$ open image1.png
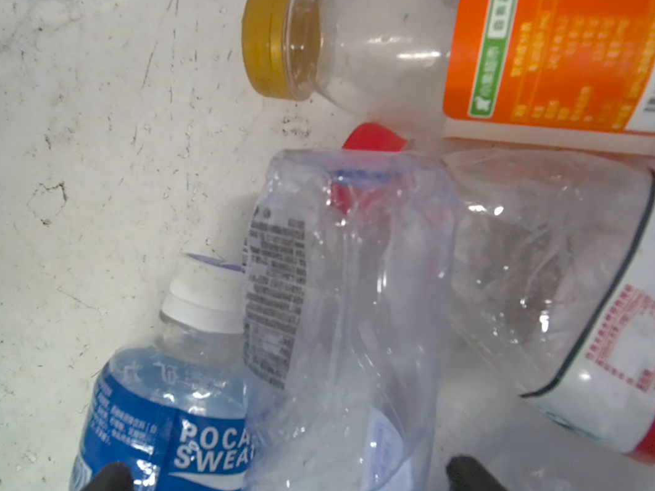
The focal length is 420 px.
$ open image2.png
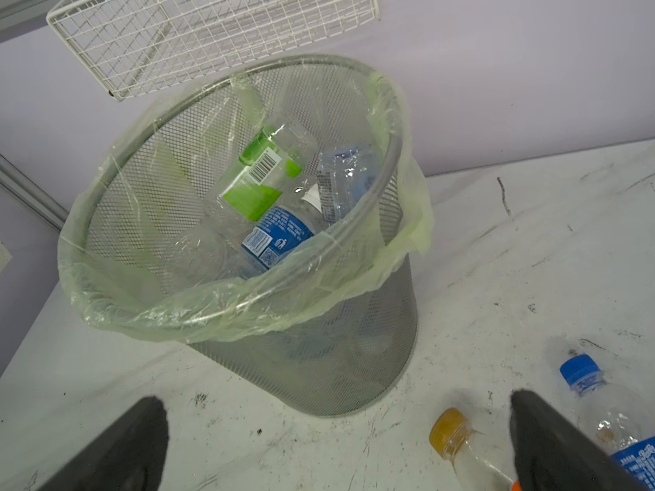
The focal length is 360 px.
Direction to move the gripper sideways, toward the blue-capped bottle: right.
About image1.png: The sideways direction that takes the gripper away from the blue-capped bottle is right.
